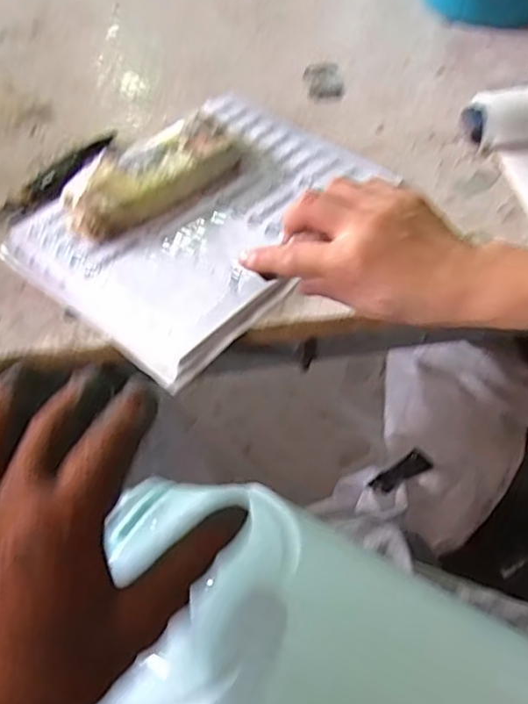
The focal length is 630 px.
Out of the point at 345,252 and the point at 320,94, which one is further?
the point at 320,94

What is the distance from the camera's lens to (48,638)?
186mm

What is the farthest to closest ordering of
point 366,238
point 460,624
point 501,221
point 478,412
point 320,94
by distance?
1. point 320,94
2. point 478,412
3. point 501,221
4. point 366,238
5. point 460,624

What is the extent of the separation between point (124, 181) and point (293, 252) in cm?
19.2

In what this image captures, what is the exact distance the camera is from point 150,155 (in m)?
0.53

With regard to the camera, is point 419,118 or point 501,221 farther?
point 419,118

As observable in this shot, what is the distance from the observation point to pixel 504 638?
0.31 m

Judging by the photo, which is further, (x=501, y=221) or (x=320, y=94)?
(x=320, y=94)

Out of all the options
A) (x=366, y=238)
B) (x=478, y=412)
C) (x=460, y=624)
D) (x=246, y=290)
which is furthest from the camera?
(x=478, y=412)

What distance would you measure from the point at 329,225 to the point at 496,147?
26.6 centimetres

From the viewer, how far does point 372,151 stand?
0.57 meters

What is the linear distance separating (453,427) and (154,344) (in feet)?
0.91

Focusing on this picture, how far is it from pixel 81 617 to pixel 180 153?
1.349 feet

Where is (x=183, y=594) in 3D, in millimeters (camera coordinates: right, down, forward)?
(-28, 86, 218)

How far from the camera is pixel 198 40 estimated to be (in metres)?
0.69

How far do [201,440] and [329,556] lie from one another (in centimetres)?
31.9

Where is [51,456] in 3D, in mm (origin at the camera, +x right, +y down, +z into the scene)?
(-77, 38, 229)

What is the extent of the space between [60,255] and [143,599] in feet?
1.15

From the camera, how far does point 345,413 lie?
642mm

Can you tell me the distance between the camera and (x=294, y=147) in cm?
56.9

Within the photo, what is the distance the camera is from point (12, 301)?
48.3cm

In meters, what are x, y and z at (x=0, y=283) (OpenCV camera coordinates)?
(-0.202, -0.052, 0.496)

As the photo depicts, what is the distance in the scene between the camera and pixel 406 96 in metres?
0.63
